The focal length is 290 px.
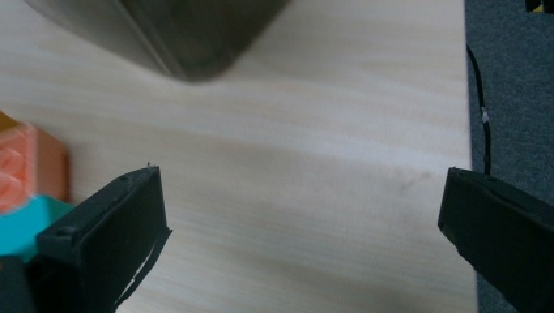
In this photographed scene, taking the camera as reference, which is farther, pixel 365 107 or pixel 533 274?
pixel 365 107

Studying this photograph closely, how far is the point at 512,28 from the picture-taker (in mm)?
991

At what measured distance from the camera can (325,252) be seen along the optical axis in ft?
0.405

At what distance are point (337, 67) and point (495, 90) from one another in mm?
975

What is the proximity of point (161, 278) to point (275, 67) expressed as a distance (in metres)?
0.131

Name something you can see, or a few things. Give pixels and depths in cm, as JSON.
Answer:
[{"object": "teal brick", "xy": [20, 228], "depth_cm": 10.9}, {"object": "orange brick", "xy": [30, 167], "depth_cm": 13.7}]

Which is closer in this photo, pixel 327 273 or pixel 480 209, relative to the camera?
pixel 480 209

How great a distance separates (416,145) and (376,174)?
2.6 centimetres

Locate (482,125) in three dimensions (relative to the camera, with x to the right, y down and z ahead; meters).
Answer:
(0.609, -0.090, 0.833)

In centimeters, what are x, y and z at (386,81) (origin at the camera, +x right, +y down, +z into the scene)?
(6.3, -4.3, 16.2)

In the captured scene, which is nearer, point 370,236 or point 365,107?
point 370,236

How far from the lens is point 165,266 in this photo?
0.128m

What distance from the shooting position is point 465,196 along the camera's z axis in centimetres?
7.6

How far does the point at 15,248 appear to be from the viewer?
0.331 ft

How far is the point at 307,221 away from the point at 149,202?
75 millimetres

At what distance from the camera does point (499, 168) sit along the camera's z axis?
77.2 cm

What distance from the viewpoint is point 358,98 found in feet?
0.520

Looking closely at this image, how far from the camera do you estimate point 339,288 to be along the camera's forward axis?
0.116 metres
